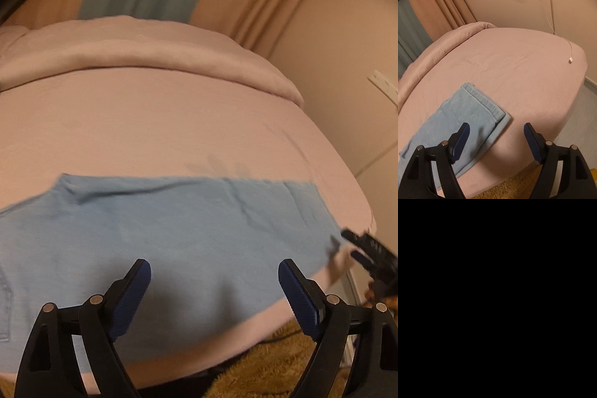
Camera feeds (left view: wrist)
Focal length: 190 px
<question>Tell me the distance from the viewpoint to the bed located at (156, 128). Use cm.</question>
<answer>26.6</answer>
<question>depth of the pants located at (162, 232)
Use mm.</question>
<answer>174</answer>
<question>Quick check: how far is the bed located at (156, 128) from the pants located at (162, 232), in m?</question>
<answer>0.168</answer>
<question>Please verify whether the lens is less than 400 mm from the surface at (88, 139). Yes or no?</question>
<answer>yes</answer>
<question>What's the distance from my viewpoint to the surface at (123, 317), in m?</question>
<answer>0.067</answer>
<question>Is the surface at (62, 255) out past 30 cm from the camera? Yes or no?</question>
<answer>no</answer>
